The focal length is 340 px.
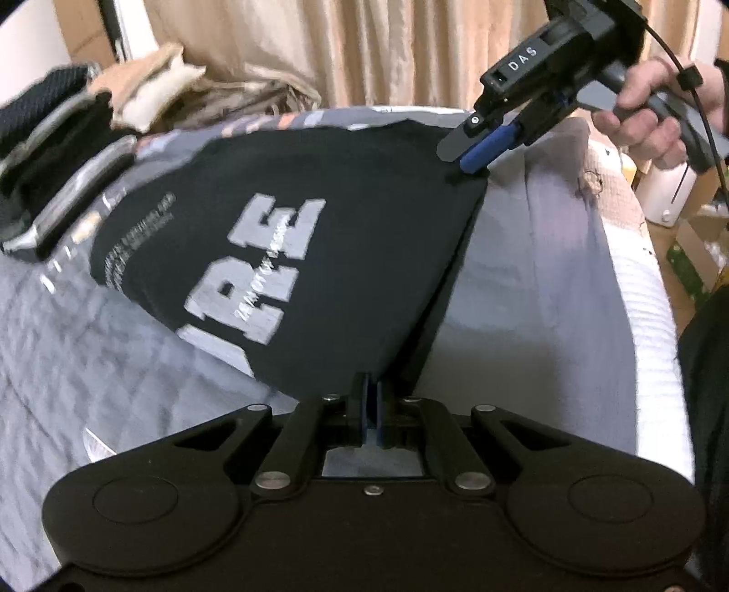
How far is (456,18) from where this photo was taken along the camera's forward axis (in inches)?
25.13

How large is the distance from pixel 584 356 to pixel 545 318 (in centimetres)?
3.6

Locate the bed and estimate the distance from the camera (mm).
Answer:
[546, 283], 217 mm

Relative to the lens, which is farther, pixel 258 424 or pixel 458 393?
pixel 458 393

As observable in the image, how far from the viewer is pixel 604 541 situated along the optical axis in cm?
3.7

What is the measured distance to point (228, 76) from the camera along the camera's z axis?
3.234ft

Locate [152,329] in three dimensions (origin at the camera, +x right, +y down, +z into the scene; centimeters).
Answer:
(-18.0, 2.4, 23.4)

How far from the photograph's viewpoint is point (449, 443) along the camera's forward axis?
0.075m

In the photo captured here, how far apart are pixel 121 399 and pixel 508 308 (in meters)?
0.285

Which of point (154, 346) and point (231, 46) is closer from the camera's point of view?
point (154, 346)

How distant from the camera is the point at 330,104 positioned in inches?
38.99

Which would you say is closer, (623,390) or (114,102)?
(623,390)

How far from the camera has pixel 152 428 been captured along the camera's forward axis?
7.08 inches

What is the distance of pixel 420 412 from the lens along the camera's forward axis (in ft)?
0.320

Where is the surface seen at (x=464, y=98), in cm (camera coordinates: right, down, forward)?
(25.8, -57.5, 82.3)

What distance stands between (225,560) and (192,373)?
0.196 metres

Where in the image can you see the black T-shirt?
[318,254]

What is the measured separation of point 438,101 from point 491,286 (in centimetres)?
88.9

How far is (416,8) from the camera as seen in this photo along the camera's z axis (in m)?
0.652
